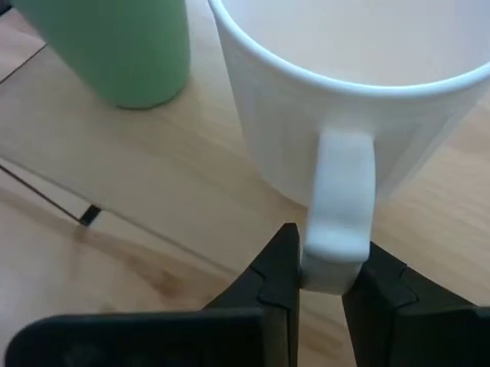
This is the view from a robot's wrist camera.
Suppose wrapping paper unrolled sideways across the frame reached the green tumbler first and the white mug second. Which edge, left or right, did it start at? -> left
Sliding the white mug straight sideways in the image until it meets the green tumbler, which direction would it travel: left or right? -> left
